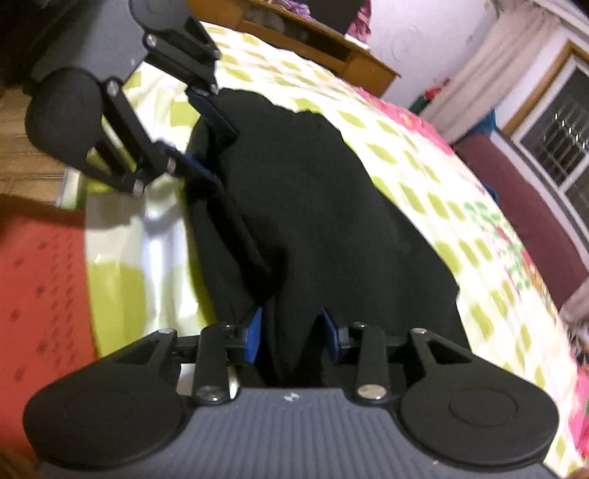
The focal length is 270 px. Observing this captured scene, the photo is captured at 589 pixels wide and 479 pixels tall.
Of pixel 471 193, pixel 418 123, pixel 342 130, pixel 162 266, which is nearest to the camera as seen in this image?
pixel 162 266

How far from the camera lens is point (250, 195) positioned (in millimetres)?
168

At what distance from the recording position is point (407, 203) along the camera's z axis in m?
0.38

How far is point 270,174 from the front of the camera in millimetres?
190

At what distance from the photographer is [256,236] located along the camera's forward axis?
15.6cm

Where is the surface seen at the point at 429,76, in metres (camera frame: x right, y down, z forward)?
(1.248, -1.515, 1.867)

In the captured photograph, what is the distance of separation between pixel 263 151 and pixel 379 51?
2.10 metres

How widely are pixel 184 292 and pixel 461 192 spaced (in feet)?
2.57

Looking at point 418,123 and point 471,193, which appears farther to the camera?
point 418,123

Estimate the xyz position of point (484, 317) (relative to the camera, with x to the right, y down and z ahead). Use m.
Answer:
(0.282, 0.103, 0.315)

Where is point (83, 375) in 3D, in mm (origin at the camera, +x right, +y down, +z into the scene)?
(-54, 34, 50)

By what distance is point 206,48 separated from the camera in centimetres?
13.5

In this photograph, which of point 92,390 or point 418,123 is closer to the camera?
point 92,390

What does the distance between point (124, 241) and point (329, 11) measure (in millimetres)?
1778

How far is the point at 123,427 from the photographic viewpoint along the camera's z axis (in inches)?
1.55

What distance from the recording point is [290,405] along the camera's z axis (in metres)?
0.05

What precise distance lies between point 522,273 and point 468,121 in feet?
5.86

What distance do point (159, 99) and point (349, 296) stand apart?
0.27 m

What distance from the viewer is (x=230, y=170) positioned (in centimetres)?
17.6

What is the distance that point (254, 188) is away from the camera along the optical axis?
0.560 ft

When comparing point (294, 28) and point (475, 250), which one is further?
point (294, 28)

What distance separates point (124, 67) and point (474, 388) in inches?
7.39

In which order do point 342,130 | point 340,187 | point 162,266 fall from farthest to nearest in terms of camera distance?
point 342,130, point 340,187, point 162,266
